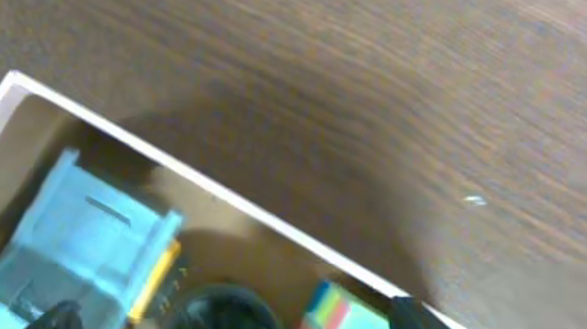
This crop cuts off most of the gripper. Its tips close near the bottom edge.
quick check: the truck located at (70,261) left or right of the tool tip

Pretty sure it's left.

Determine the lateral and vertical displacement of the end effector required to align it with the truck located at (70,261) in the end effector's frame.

It's 5.1 centimeters left and 3.2 centimeters down.

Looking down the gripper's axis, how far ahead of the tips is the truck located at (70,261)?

About 6.2 centimeters.

